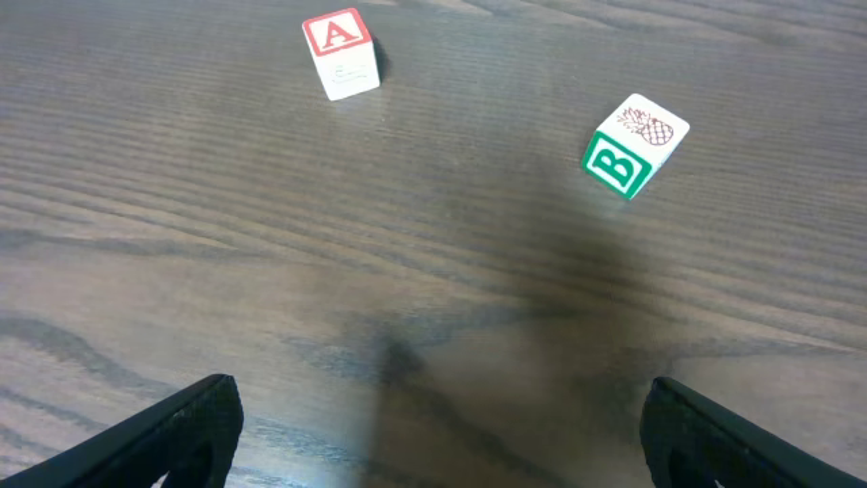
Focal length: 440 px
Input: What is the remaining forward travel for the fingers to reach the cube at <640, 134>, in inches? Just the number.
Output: 5
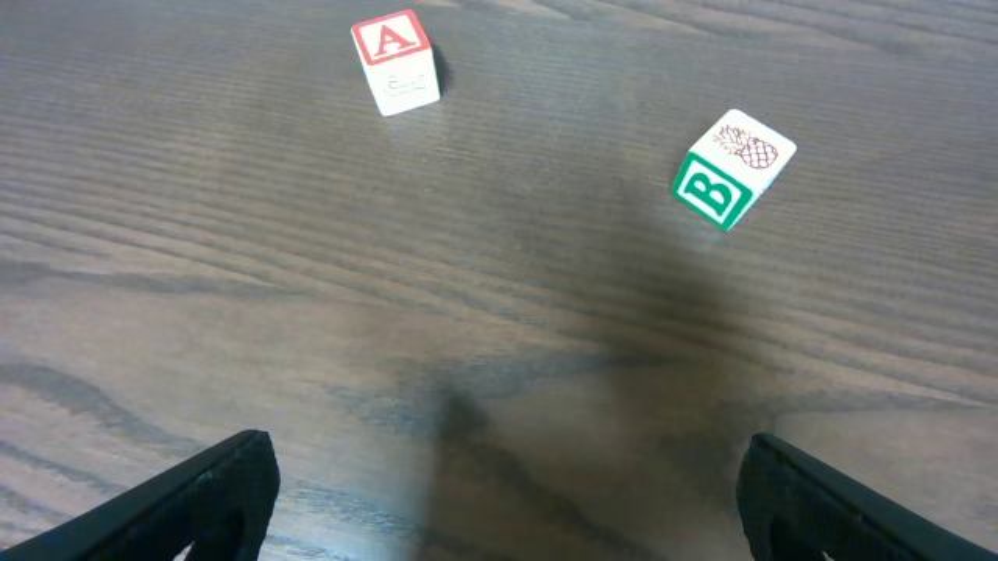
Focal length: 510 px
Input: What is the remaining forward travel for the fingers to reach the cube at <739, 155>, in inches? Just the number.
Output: 5
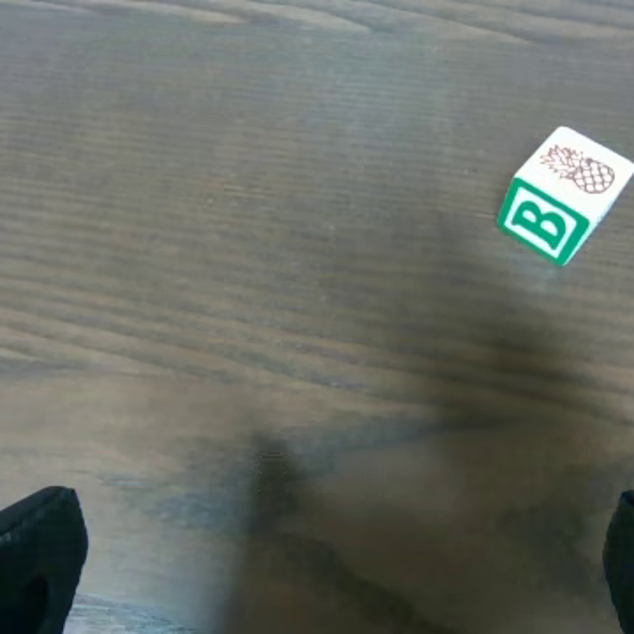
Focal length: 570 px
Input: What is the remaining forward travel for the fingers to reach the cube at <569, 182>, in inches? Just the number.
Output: 5
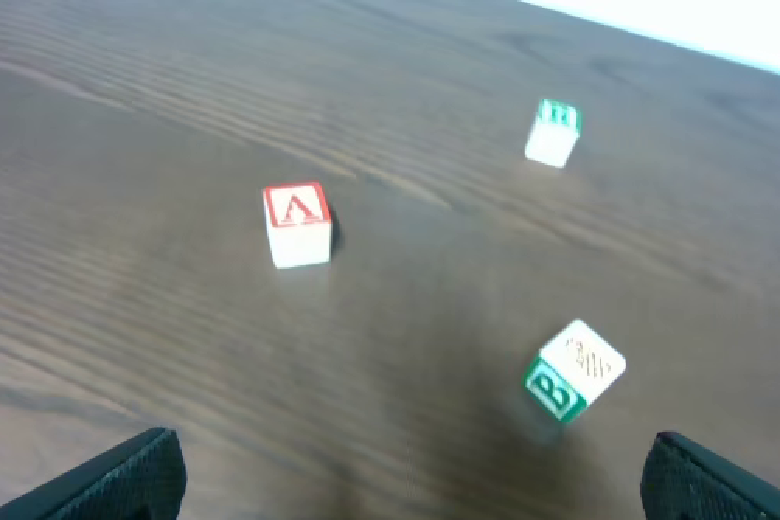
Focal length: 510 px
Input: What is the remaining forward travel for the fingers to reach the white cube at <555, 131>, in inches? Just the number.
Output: 11
